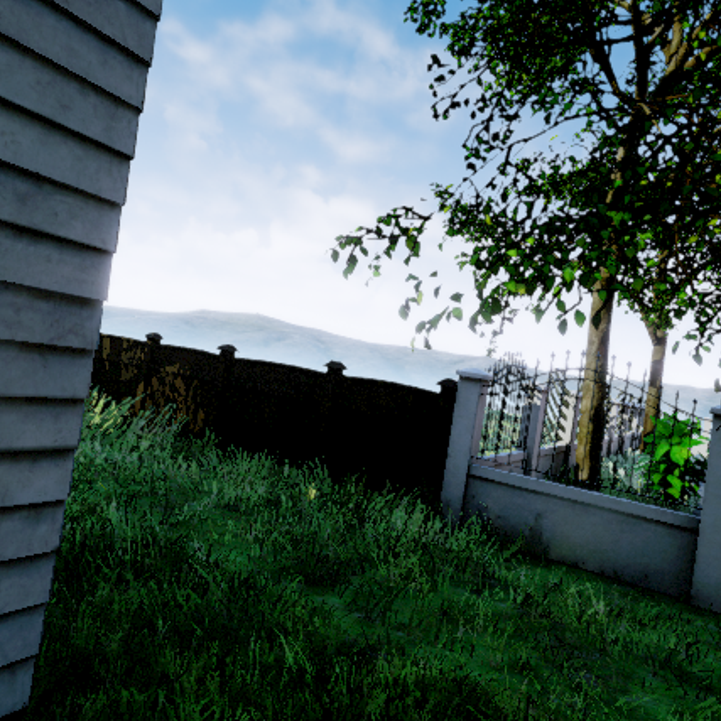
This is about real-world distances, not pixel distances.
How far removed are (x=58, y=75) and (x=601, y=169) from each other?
2584mm

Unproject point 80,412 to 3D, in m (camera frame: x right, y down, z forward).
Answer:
(-1.37, 0.26, 2.88)

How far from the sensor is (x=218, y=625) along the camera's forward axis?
4161 mm

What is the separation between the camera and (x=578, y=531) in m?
6.77

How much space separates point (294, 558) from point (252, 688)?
7.74ft

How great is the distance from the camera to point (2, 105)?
7.99ft

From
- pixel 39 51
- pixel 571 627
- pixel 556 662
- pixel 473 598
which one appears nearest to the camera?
pixel 39 51

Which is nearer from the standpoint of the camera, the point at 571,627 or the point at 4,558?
the point at 4,558

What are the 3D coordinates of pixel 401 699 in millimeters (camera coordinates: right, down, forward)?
(287, 2198, 3559)

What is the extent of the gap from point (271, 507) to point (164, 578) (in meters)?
2.83

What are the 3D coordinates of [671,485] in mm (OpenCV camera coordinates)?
(7348, 2937, 12031)

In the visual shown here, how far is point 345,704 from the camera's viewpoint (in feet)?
11.2

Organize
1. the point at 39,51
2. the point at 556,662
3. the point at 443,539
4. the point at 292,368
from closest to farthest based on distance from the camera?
the point at 39,51 < the point at 556,662 < the point at 443,539 < the point at 292,368

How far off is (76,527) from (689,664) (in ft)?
18.6

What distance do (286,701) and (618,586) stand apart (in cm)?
449

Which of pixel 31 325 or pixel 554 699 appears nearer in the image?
pixel 31 325

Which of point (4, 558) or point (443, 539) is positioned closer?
point (4, 558)

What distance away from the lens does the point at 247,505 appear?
7572mm

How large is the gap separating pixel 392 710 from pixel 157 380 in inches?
380

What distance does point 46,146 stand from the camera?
258cm

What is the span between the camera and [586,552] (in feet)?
22.0

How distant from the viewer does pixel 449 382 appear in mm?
7914

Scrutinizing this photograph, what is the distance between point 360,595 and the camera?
201 inches
